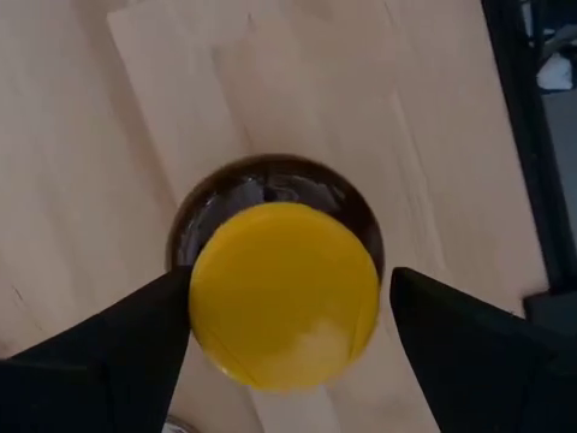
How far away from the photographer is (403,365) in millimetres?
252

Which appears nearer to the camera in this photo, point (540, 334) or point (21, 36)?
point (540, 334)

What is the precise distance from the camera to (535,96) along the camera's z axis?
239mm

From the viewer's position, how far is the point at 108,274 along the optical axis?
22.5 centimetres

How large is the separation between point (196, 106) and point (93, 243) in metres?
0.100

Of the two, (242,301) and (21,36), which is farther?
(21,36)

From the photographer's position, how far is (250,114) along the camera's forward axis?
0.222 meters

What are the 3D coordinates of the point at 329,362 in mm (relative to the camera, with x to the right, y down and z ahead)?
(10, 37, 99)

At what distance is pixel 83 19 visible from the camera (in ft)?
0.673

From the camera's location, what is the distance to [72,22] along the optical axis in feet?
0.671

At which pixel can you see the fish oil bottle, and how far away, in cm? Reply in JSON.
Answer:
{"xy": [283, 292], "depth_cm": 9.6}

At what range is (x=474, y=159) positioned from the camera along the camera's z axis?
240mm

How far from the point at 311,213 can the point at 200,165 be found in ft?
0.455

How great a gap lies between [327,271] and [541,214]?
0.212 meters

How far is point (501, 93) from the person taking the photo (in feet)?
0.776

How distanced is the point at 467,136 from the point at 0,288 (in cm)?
29.2

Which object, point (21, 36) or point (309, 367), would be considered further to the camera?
point (21, 36)

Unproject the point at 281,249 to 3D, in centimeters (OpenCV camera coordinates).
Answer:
(-0.2, 0.8, 9.6)
